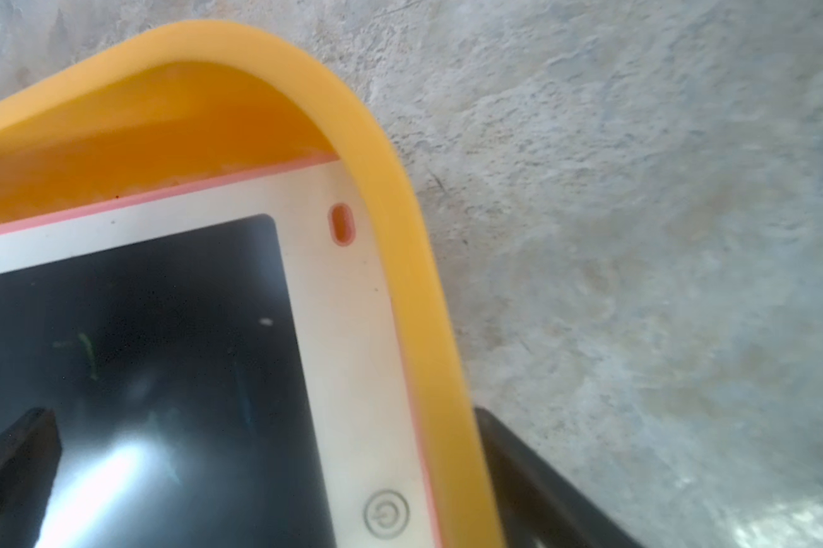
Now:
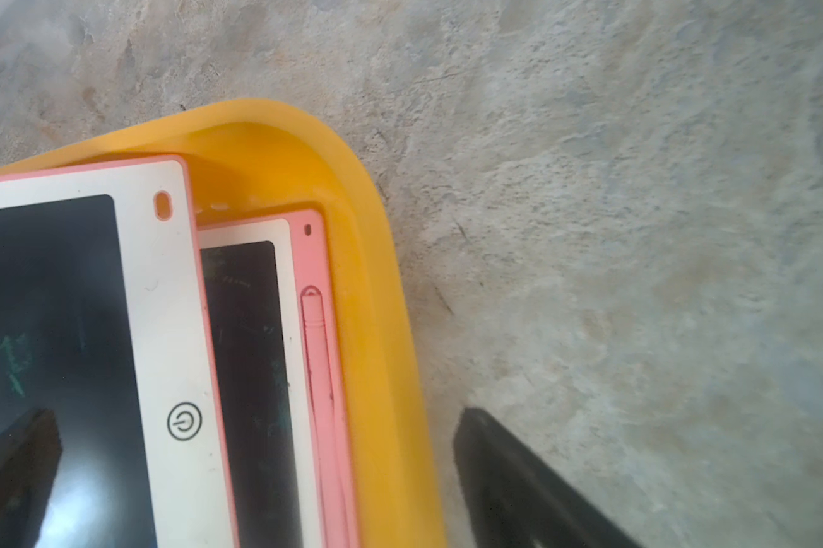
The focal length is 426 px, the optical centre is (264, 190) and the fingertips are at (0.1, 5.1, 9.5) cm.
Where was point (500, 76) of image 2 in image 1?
out of view
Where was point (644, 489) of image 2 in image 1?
[667, 461]
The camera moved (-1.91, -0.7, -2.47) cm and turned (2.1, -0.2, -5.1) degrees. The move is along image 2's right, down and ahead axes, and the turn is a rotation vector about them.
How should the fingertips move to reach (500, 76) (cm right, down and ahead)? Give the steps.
In image 1: out of view, so can't triangulate
Depth by eye ≈ 17.5 cm
Right of the camera ≈ 9.7 cm
Down from the camera ≈ -4.4 cm
Offset = (right, down, depth) − fingertips = (9.7, -4.4, 17.5) − (0.1, 5.1, 9.5) = (9.6, -9.5, 8.0) cm
Between the fingers? no
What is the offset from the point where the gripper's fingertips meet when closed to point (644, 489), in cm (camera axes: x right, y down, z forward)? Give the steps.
In image 1: (667, 461)
Lens distortion: small, but non-square pixels can throw off triangulation
Depth by eye ≈ 14.3 cm
Right of the camera ≈ 12.8 cm
Down from the camera ≈ 9.4 cm
Offset = (right, down, depth) − fingertips = (12.8, 9.4, 14.3) − (0.1, 5.1, 9.5) = (12.7, 4.3, 4.8) cm
Between the fingers? no
